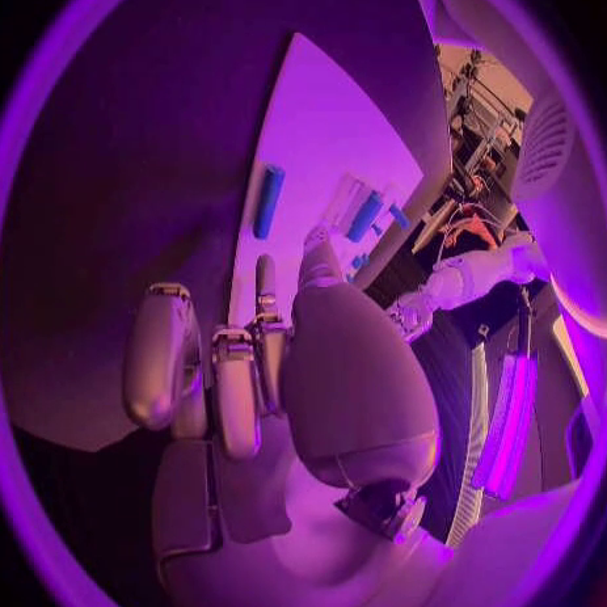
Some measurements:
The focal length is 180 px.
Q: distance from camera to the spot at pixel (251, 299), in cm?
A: The spot at pixel (251, 299) sits about 22.5 cm away.
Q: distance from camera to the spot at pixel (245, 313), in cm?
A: The spot at pixel (245, 313) sits about 23.9 cm away.
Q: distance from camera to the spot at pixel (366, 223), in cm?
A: The spot at pixel (366, 223) sits about 21.5 cm away.
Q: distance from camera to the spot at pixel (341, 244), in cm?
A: The spot at pixel (341, 244) sits about 28.9 cm away.
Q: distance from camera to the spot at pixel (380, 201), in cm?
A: The spot at pixel (380, 201) sits about 19.8 cm away.
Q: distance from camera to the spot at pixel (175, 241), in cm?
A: The spot at pixel (175, 241) sits about 10.8 cm away.
